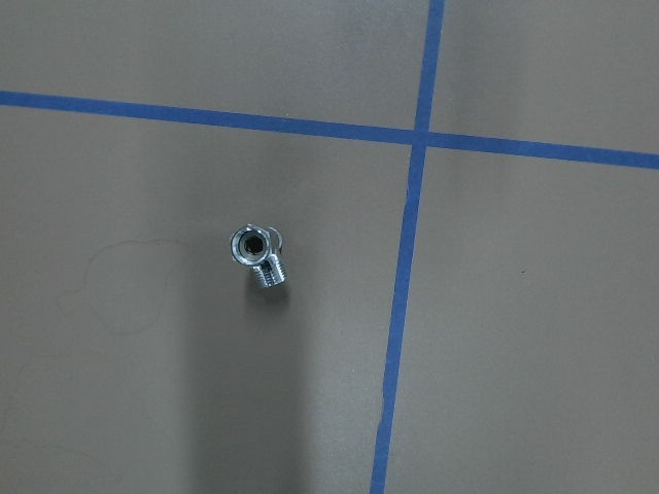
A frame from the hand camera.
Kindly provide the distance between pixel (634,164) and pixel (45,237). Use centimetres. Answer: 41.6cm
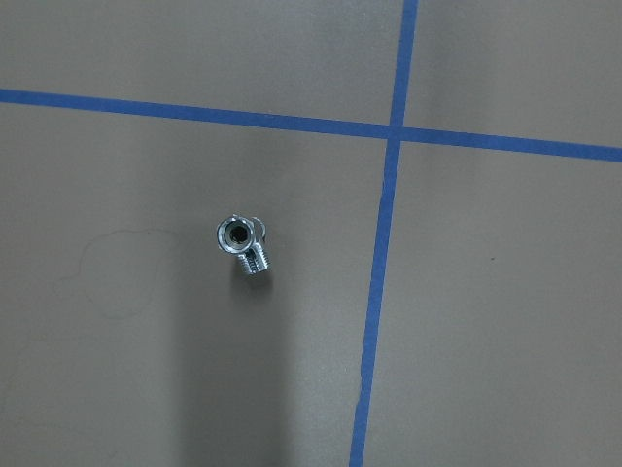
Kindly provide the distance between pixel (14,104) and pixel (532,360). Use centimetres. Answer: 43.7cm
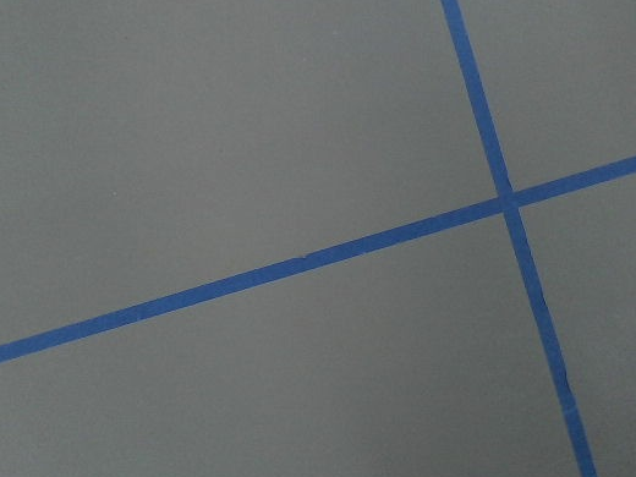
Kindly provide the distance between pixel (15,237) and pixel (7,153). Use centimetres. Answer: 5.3cm
